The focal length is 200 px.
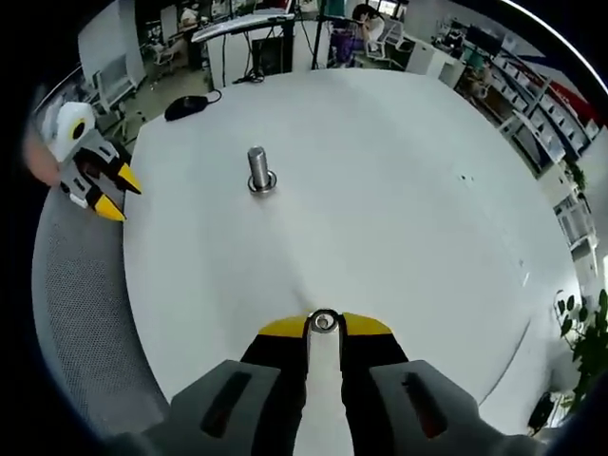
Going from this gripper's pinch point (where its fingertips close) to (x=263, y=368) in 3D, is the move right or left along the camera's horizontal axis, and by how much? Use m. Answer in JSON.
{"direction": "left", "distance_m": 0.029}

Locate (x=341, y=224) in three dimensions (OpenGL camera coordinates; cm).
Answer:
(3.1, 0.4, -24.2)

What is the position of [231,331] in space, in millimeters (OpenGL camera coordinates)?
(-89, -108, -177)

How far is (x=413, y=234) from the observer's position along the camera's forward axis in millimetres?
246

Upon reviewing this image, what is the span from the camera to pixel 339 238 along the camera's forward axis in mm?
234

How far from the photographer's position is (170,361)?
0.479ft

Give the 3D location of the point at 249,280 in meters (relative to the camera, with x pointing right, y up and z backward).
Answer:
(-0.072, -0.057, -0.203)

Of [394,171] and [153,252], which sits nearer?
[153,252]

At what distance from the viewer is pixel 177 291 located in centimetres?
18.5

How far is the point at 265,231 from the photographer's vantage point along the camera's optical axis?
0.23 m

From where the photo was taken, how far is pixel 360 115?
0.36 metres

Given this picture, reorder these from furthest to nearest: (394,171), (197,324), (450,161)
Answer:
(450,161) > (394,171) > (197,324)

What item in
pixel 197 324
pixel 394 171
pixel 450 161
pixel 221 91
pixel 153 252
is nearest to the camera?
pixel 197 324

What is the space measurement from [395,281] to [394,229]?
6.8 cm

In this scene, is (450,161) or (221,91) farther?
(221,91)

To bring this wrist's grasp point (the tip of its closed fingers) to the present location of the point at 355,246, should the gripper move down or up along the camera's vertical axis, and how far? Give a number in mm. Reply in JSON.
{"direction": "up", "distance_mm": 33}

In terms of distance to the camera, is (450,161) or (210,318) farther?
(450,161)

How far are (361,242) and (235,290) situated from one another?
15.4 cm

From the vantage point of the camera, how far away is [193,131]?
0.30 meters

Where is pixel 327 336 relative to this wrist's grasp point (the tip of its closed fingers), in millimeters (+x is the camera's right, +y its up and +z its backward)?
(0, -57, -57)

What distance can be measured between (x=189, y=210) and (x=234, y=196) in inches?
2.65

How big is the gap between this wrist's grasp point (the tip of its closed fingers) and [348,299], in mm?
83

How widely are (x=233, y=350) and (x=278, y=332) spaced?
0.443 feet

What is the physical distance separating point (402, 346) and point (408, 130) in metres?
0.39

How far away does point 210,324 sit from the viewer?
176 millimetres

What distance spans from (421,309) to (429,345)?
0.163ft

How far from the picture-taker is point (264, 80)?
0.41 meters
